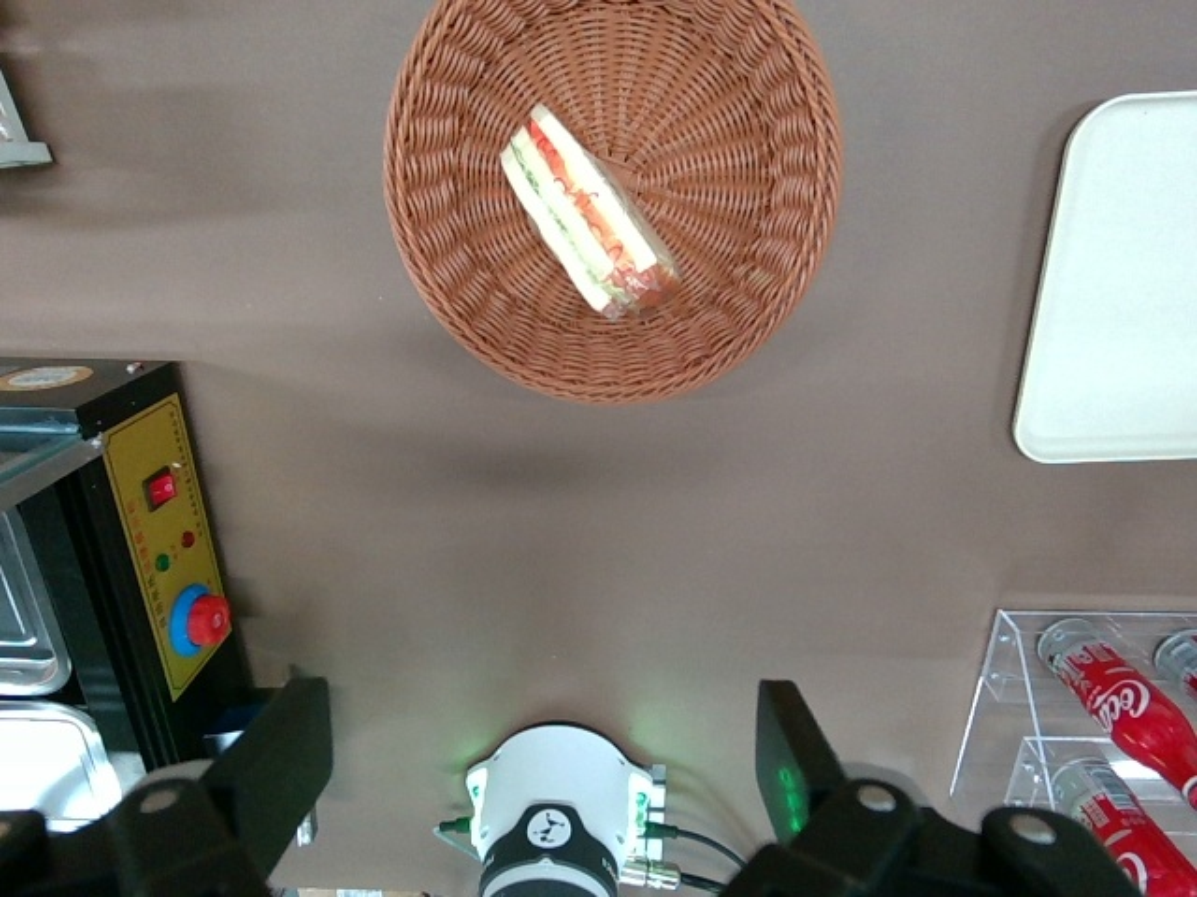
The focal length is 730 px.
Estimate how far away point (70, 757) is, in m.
0.56
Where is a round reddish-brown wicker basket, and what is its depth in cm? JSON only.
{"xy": [713, 279], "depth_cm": 52.5}
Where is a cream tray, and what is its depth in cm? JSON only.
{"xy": [1121, 279], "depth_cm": 52.9}
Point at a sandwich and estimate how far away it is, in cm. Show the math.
Location: (582, 208)
Opposite edges: (544, 240), (616, 187)
Apparent size = √((616 - 544)² + (240 - 187)²) = 89 px
True size ≈ 5.4 cm
Depth = focal length × true size / apparent size = 730 × 5.4 / 89 = 44.3 cm
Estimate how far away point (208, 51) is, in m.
0.49
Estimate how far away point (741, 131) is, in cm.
48.6
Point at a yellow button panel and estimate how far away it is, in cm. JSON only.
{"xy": [158, 526], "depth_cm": 54.7}
